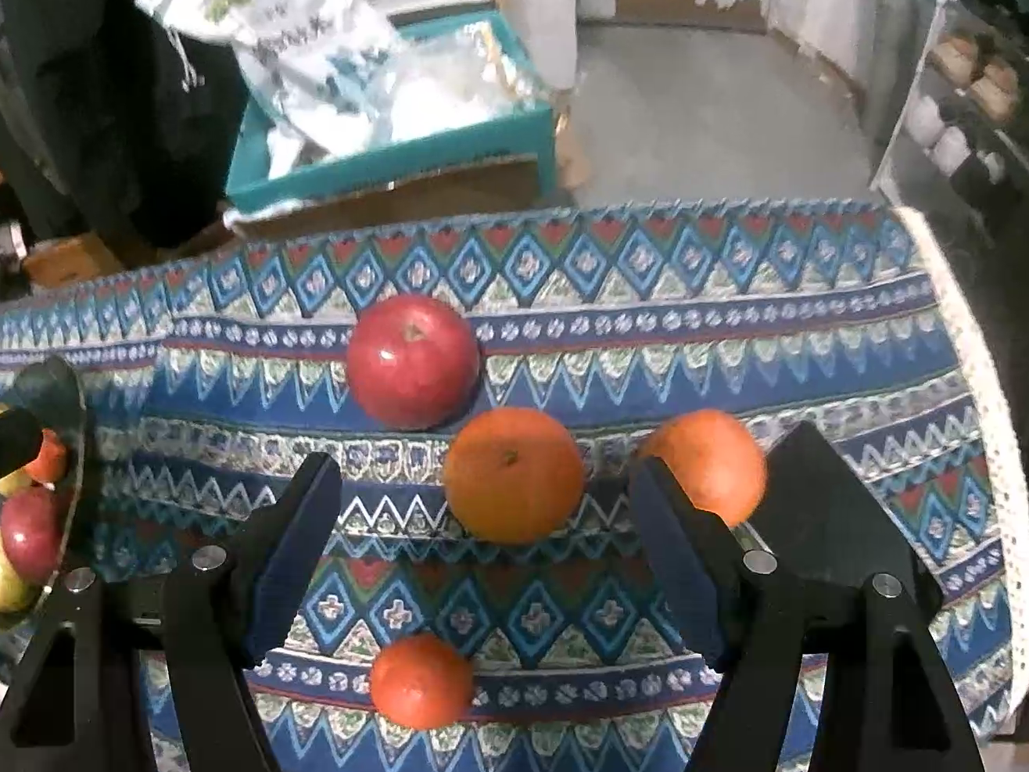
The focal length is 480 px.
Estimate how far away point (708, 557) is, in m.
0.073
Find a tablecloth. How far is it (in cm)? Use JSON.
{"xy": [582, 320], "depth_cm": 28.7}
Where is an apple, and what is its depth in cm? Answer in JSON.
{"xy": [414, 359], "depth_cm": 22.7}
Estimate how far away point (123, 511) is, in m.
0.231
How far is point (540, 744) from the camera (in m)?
0.168
